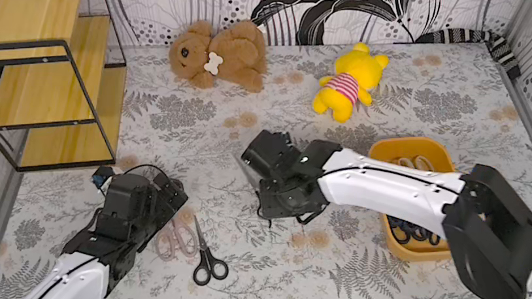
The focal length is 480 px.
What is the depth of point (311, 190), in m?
0.651
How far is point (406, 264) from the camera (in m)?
0.876
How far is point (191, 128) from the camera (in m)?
1.080
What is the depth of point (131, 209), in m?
0.687
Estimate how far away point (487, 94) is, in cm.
114.3
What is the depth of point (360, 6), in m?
1.182
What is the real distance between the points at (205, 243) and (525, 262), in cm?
56.4
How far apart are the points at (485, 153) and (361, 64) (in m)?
0.327
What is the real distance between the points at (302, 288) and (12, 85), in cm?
67.1
